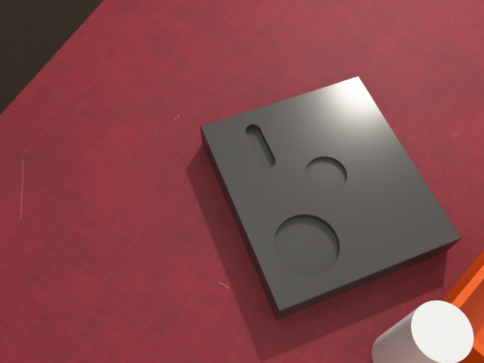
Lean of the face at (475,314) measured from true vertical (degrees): 90°
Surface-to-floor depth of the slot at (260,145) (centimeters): 0.6 cm
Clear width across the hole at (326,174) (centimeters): 3.1 cm
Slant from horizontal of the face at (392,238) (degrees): 0°
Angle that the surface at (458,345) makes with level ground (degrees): 0°
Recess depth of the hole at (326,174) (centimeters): 0.3 cm
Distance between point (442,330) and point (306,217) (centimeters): 12.6 cm
